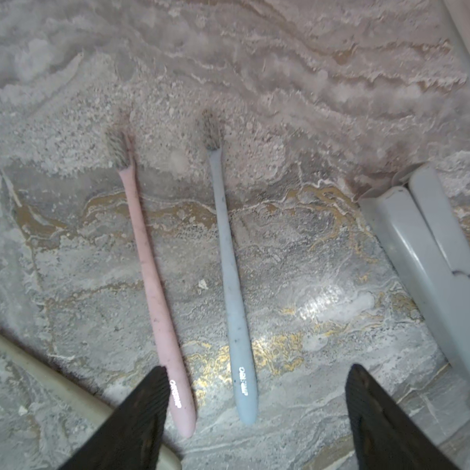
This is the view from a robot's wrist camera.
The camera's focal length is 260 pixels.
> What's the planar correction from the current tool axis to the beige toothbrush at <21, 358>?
0.149 meters to the left and 0.050 meters down.
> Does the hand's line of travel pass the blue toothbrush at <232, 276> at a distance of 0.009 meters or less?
No.
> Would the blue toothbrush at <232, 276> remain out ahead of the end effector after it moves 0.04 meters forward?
Yes.
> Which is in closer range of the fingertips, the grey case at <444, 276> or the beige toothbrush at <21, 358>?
The grey case.
